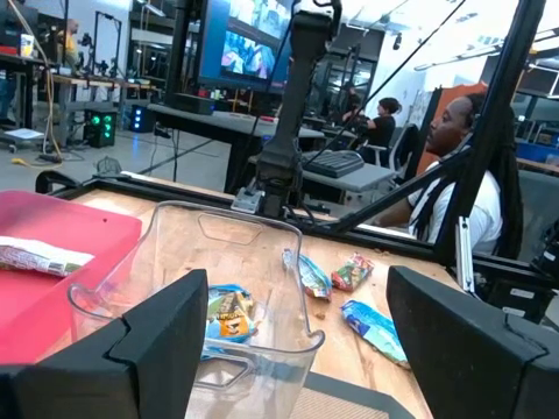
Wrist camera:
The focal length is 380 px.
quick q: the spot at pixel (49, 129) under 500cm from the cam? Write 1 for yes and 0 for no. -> 1
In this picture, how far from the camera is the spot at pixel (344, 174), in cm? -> 114.1cm
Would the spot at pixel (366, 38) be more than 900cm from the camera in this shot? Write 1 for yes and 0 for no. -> 0
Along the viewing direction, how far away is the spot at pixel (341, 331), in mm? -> 451mm
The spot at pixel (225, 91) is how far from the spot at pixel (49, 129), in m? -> 3.186m
